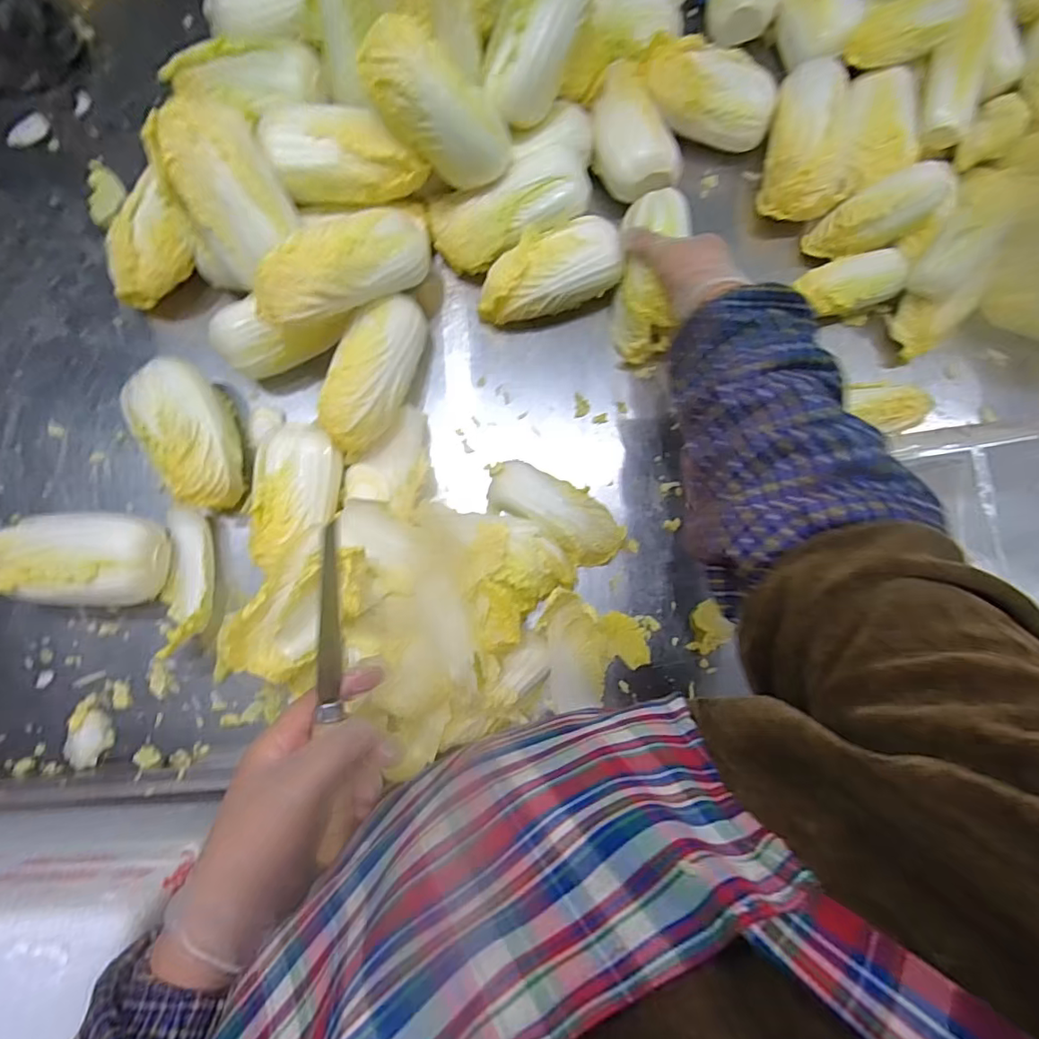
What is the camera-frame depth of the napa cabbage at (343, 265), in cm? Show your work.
Opposite edges: (253, 289), (429, 237)
True span parallel to the image plane ≈ 15.4 cm
Span in pixels = √((429 − 253)² + (289 − 237)²) = 184 px
Focal length ≈ 540 px
Depth = focal length × true span ÷ span in pixels = 540 × 15.4 ÷ 184 = 45.2 cm
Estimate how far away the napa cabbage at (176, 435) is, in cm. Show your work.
Opposite edges: (145, 364), (235, 507)
True span parallel to the image plane ≈ 15.4 cm
Span in pixels = √((235 − 145)² + (507 − 364)²) = 169 px
Depth = focal length × true span ÷ span in pixels = 540 × 15.4 ÷ 169 = 49.2 cm
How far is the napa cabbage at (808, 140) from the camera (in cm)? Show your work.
Opposite edges: (825, 57), (792, 222)
True span parallel to the image plane ≈ 16.6 cm
Span in pixels = √((825 − 792)² + (222 − 57)²) = 168 px
Depth = focal length × true span ÷ span in pixels = 540 × 16.6 ÷ 168 = 53.4 cm
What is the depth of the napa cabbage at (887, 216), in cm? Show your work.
Opposite edges: (804, 256), (951, 168)
True span parallel to the image plane ≈ 16.4 cm
Span in pixels = √((951 − 804)² + (256 − 168)²) = 171 px
Depth = focal length × true span ÷ span in pixels = 540 × 16.4 ÷ 171 = 51.8 cm
